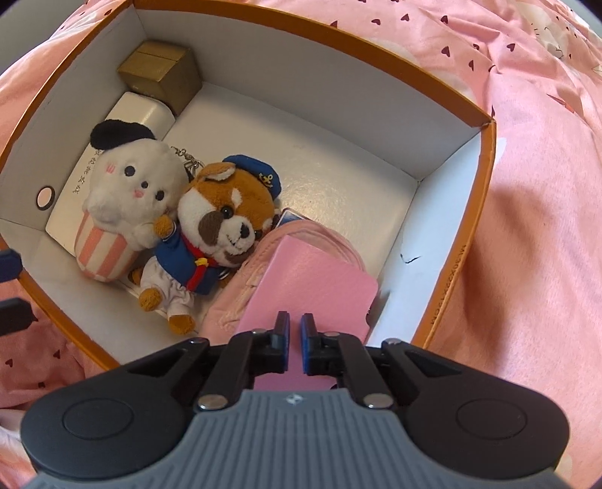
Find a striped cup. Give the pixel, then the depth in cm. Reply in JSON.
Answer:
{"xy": [124, 210], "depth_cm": 16.2}

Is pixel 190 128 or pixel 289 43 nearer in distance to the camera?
pixel 289 43

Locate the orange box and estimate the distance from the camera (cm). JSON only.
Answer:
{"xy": [485, 124], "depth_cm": 13.1}

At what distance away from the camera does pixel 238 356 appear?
7.7 centimetres

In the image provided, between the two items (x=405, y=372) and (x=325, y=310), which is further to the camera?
(x=325, y=310)

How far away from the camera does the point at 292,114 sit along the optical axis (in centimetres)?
24.0

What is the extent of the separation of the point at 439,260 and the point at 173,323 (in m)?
0.170

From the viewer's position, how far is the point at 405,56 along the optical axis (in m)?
0.207

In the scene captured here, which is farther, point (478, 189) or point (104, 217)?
point (104, 217)

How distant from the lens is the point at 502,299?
142mm

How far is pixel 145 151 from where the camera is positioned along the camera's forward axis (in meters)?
0.163

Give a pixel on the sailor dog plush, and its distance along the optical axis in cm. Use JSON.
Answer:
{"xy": [222, 229], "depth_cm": 17.3}

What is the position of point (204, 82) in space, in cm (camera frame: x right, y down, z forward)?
(-9.4, -17.6, 24.1)

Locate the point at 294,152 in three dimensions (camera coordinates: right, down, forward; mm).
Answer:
(-1, -89, 236)

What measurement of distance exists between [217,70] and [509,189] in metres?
0.266

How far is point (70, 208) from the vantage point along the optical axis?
0.638 ft

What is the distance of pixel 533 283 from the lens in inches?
5.29

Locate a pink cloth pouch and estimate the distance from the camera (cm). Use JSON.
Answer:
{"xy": [240, 289], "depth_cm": 18.6}

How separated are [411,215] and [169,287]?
19.1cm

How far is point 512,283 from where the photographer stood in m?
0.141

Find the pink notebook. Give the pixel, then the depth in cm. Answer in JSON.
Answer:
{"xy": [312, 285], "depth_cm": 17.0}
